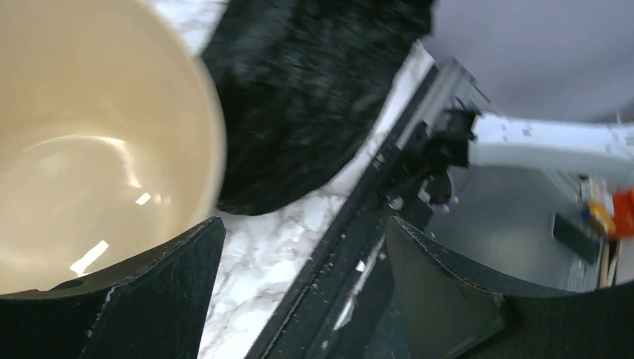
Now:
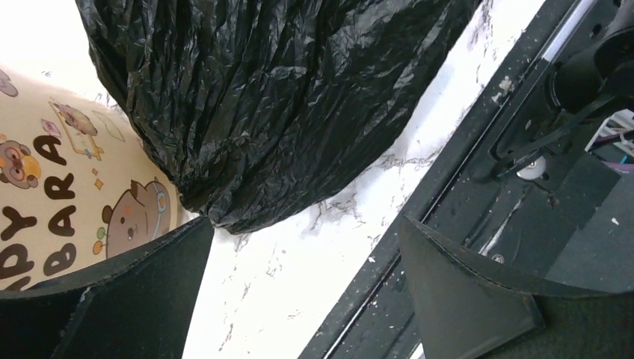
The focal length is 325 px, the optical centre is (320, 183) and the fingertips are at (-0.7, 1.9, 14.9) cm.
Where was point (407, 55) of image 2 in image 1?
[358, 132]
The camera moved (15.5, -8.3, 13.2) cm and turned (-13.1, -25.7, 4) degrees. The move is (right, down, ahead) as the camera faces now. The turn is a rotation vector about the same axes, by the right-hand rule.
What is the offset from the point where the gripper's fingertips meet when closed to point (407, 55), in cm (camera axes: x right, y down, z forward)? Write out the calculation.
Same point in image 1: (358, 132)
Lens distortion: small
Without the rotation = (358, 132) rotated by (13.1, 25.7, -4) degrees = (528, 24)
Shift in x = 528 − 407 = 121 px
Pixels from centre = 528 − 320 = 208 px
Depth = (focal length × move right − pixels from centre × move ahead) / shift = (325 × 15.5 − 208 × 13.2) / 121 = (5037.5 − 2745.6) / 121 = 2291.9 / 121 = 18.9 cm
Right of the camera = (x − centre x) × depth / focal length = (407 − 320) × 18.9 / 325 = 5.1 cm
Down from the camera = (y − centre y) × depth / focal length = (55 − 183) × 18.9 / 325 = -7.4 cm
From the fingertips = (right, down, depth) − fingertips = (5.1, -7.4, 18.9) − (-0.7, 1.9, 14.9) = (5.8, -9.3, 4.0) cm
Would closing now pinch that exact spot? no
